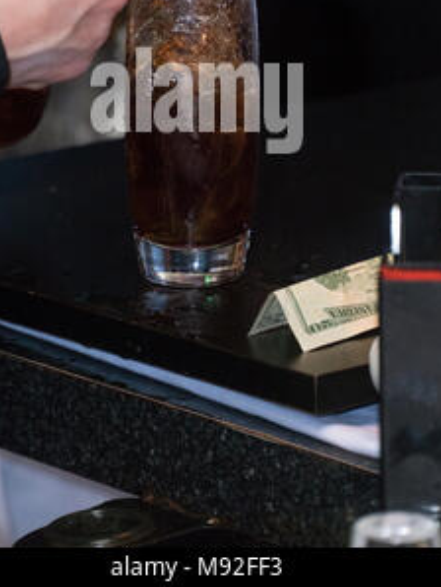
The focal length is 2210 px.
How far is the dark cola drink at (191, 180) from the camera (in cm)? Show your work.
Edge pixels: (128, 187), (256, 187)
Real size ≈ 5.8 cm
Apparent size = 256 − 128 = 128 px
Distance from the camera = focal length × real size / apparent size = 2210 × 5.8 / 128 = 100.1 cm
